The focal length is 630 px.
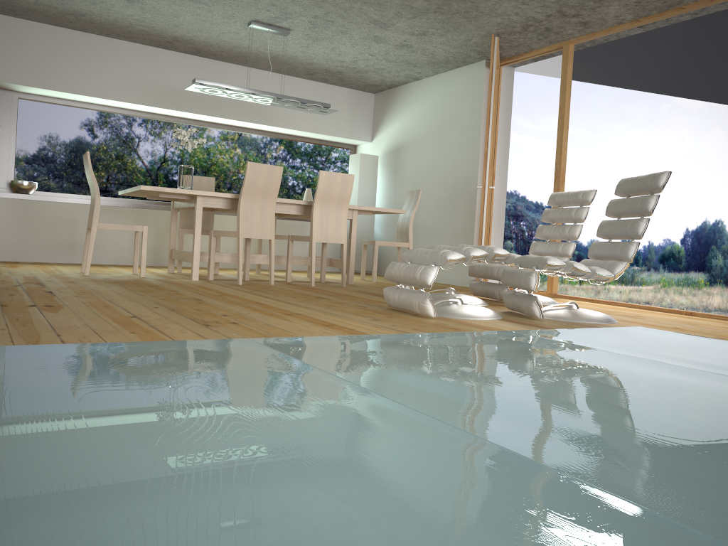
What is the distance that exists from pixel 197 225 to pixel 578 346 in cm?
350

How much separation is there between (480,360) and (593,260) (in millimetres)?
2195

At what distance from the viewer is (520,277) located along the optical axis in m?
3.93

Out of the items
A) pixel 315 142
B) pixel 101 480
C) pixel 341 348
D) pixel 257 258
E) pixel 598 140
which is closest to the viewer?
pixel 101 480

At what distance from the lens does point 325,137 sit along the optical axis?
8.44 meters

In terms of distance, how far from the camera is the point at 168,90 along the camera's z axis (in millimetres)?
7148

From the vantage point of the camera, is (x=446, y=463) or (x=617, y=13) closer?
(x=446, y=463)

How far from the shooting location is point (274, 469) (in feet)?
3.63

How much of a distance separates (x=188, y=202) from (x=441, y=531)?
5.04 meters

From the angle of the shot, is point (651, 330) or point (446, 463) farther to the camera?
point (651, 330)

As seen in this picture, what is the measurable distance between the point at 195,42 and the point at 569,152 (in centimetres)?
406

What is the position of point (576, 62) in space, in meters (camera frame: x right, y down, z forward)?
(2.00, -1.80, 5.92)

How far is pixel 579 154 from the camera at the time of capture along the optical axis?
584cm

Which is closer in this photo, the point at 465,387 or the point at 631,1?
the point at 465,387

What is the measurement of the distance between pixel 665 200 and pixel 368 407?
4369 millimetres

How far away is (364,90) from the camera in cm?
846

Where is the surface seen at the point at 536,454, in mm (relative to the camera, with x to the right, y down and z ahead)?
(350, 407, 1278)

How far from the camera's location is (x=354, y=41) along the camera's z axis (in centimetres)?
642

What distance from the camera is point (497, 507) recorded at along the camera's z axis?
1.00 m

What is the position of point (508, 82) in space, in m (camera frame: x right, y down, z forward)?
(1.60, -1.90, 6.95)

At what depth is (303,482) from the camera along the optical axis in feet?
3.47

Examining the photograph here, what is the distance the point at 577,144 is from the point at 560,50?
1.11 metres

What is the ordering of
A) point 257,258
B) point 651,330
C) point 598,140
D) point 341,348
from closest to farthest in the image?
point 341,348
point 651,330
point 598,140
point 257,258
